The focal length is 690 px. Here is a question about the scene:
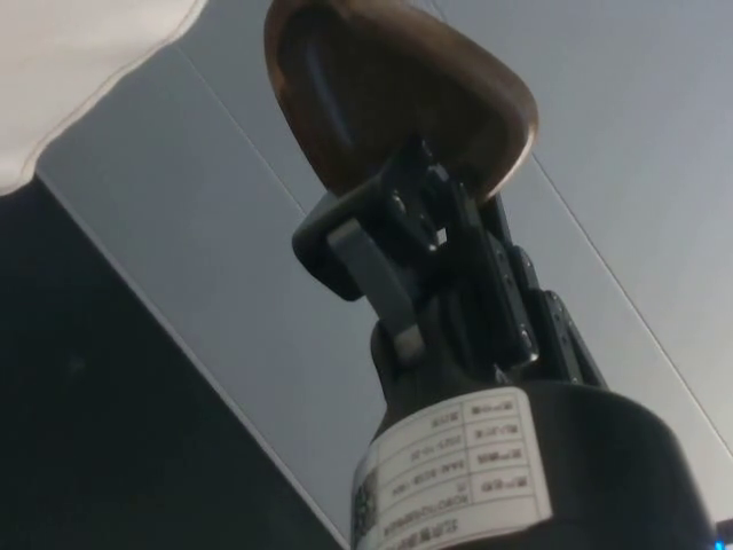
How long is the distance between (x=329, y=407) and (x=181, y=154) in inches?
23.11

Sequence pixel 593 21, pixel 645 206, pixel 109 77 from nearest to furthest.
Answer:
pixel 109 77 → pixel 593 21 → pixel 645 206

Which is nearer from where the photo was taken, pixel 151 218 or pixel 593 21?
pixel 593 21

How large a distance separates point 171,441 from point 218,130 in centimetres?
60.4

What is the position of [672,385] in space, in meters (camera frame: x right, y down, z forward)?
(0.563, 0.182, 1.301)

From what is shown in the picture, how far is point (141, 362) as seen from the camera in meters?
1.376

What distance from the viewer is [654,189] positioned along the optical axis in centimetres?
117.8

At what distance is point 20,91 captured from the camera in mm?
494

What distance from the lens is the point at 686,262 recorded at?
1.212 meters

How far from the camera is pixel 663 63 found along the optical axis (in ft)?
3.617

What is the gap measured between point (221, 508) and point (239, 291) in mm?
431

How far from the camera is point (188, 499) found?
134.7 centimetres

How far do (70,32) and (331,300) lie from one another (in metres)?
0.936

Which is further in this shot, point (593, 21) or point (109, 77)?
point (593, 21)

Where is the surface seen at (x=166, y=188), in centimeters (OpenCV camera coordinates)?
(-39.1, -19.1, 135.0)

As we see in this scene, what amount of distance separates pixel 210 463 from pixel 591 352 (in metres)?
0.778

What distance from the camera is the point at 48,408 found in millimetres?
1197

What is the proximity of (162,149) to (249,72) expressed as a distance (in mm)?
232

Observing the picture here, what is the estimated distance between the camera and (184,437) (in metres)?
1.387

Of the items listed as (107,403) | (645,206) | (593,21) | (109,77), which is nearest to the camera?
(109,77)

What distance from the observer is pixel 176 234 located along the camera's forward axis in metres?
1.382

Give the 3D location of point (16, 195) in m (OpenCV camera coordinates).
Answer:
(-0.668, -0.175, 1.333)

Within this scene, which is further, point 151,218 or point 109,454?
point 151,218
